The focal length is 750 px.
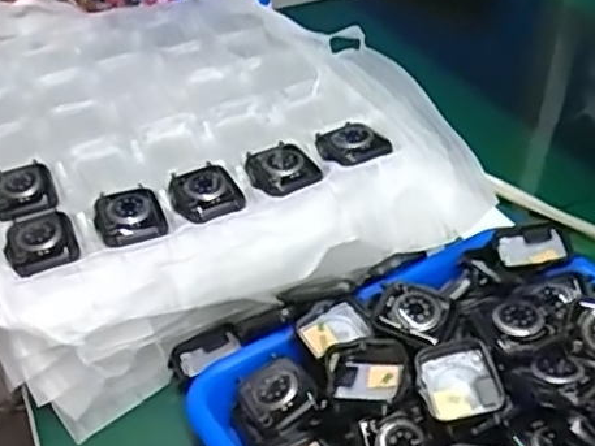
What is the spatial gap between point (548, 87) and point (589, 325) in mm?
682

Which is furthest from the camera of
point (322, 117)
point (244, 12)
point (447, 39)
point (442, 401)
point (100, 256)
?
point (447, 39)

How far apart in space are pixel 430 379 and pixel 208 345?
137mm

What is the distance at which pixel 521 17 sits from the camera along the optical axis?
0.99 meters

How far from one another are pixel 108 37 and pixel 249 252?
29.8 cm

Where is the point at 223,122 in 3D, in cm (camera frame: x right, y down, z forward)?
(-4.9, -6.6, 50.0)

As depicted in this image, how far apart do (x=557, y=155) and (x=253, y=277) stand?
0.81 meters

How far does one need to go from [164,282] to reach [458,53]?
712mm

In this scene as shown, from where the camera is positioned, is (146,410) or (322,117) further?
(322,117)

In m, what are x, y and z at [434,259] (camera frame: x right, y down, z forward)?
(0.082, 0.022, 0.458)

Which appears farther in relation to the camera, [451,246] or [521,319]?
[451,246]

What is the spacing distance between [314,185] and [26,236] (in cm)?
16.6

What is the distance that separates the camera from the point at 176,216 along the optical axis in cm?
42.7

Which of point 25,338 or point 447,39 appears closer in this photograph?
point 25,338

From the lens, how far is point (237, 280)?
408 millimetres

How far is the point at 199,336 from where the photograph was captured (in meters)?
0.44

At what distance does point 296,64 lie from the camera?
0.55 m

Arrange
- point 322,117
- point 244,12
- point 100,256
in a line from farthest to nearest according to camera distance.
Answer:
point 244,12
point 322,117
point 100,256

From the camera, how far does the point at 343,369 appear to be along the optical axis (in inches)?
15.22

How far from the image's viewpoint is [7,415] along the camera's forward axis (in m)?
1.31

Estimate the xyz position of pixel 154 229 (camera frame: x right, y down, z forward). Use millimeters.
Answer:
(-80, 4, 417)

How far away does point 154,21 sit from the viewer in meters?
0.65

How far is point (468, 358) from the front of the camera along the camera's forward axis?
0.38 metres
